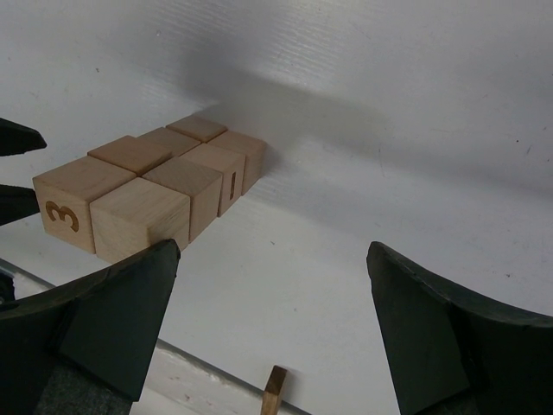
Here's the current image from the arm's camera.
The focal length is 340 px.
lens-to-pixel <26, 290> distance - 426 mm
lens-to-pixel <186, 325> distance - 359 mm
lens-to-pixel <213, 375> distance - 381 mm
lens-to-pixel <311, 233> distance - 255 mm
